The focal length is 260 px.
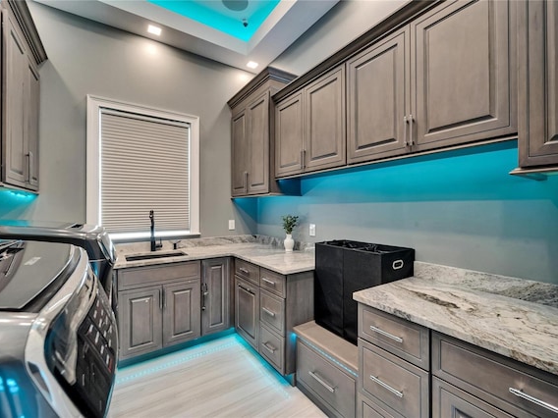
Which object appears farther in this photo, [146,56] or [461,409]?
[146,56]

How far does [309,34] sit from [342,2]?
449 mm

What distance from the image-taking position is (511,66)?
1130 mm

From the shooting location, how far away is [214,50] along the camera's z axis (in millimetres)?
3113

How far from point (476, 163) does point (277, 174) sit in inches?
66.7

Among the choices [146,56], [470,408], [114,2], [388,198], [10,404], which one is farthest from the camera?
[146,56]

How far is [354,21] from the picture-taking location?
2.35 meters

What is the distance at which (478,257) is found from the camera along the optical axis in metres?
1.50

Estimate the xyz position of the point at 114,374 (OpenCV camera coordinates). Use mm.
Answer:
(-332, 336, 552)

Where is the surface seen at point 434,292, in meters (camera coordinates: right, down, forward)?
(0.89, 0.48, 1.45)

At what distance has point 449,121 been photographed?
4.42 feet

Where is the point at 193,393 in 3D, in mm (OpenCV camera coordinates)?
(-648, 1411, 2039)

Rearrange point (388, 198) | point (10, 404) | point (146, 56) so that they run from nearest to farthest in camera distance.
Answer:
point (10, 404)
point (388, 198)
point (146, 56)

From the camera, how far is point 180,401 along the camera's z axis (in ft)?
6.44

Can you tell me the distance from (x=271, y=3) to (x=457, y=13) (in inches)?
90.2

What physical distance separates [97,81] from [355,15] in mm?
2570

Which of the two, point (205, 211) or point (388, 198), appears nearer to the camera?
point (388, 198)

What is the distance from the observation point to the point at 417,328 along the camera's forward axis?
118 centimetres

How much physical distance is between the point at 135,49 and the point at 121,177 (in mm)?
1378

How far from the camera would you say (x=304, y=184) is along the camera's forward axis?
2870mm

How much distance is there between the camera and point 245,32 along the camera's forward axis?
3.34m

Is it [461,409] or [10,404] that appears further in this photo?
[461,409]

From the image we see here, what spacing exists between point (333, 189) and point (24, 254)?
7.25 feet
